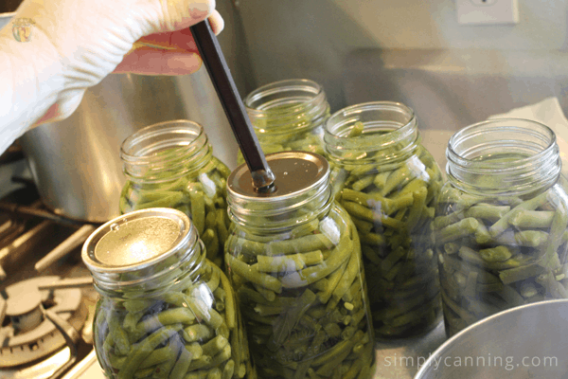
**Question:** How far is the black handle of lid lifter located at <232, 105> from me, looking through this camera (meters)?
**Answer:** 0.501 m

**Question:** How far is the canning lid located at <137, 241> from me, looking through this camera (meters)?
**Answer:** 0.495 m

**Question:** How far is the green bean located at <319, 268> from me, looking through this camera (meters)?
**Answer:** 0.502 m

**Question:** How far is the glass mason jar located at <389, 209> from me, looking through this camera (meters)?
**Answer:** 0.549 m

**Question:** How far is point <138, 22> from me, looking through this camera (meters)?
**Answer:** 0.511 m

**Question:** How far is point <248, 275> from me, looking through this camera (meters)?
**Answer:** 0.511 m

